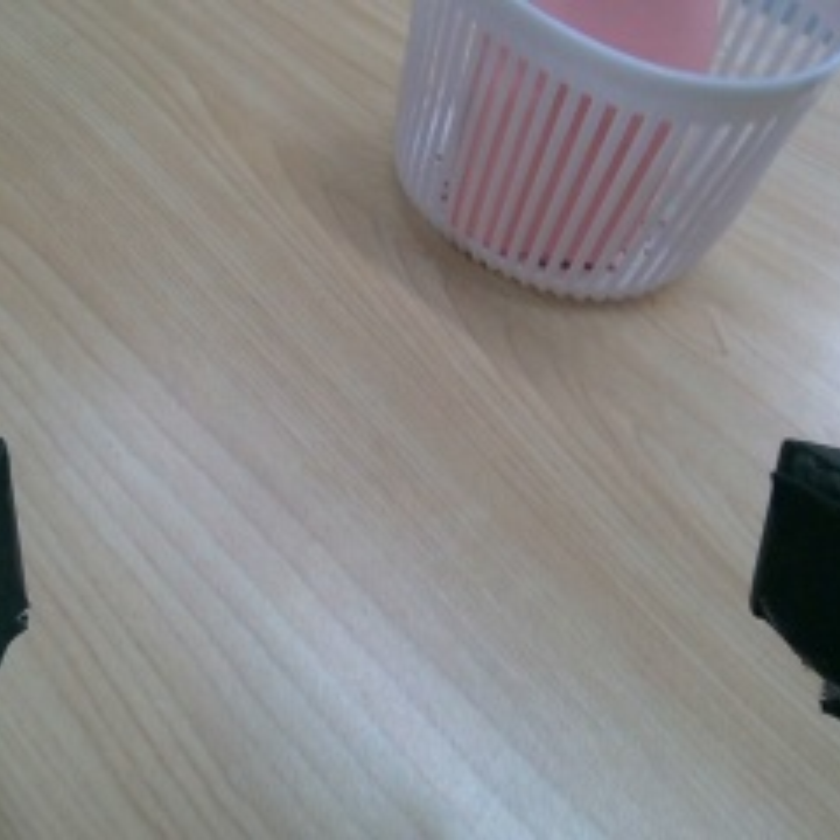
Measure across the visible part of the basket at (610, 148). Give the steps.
Actual size: about 12.0 cm
Opposite edges: (397, 150), (778, 150)
Size in the image = 778 - 397 = 381 px
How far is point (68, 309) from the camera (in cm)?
25.6
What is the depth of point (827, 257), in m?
0.29
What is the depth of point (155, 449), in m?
0.23
